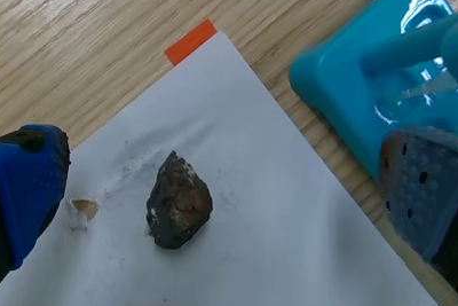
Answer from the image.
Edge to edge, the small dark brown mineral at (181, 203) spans 23 millimetres.
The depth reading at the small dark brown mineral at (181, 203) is 130 millimetres.
